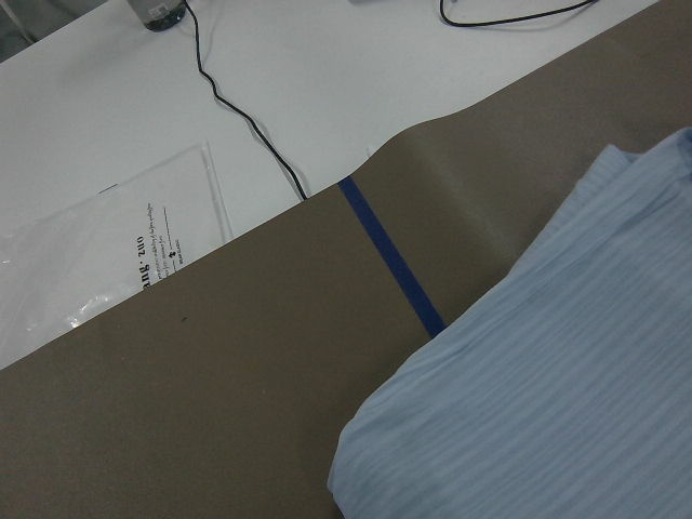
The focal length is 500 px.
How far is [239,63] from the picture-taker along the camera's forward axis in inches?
24.61

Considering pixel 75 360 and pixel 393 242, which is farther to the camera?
pixel 75 360

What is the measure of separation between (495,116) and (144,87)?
0.51m

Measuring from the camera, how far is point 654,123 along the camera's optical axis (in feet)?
0.97

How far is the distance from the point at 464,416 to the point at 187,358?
17.0 centimetres

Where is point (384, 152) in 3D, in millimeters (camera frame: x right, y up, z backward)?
(25, 73, -336)

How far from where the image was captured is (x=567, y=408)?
227mm

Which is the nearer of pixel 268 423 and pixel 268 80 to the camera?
pixel 268 423

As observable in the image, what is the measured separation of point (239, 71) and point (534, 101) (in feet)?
1.33

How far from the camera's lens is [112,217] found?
0.55m

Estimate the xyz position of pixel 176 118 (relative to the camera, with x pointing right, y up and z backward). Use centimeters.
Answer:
(-20.4, 17.4, -60.5)

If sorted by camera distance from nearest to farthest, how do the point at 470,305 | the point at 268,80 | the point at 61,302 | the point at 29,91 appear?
1. the point at 470,305
2. the point at 61,302
3. the point at 268,80
4. the point at 29,91

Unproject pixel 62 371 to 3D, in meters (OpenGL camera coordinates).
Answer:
(-0.187, -0.072, -0.330)

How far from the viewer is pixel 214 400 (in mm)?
288

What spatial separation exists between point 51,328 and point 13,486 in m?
0.22

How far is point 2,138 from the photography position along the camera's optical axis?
697 millimetres

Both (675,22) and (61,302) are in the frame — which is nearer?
(675,22)

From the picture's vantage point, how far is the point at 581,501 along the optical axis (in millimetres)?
207

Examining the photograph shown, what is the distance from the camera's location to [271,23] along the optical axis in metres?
0.65

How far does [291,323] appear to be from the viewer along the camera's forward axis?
0.30 m

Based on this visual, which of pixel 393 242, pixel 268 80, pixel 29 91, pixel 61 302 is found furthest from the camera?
pixel 29 91

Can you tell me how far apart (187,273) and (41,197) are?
0.38 meters

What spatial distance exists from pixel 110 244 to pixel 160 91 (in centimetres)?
23.3
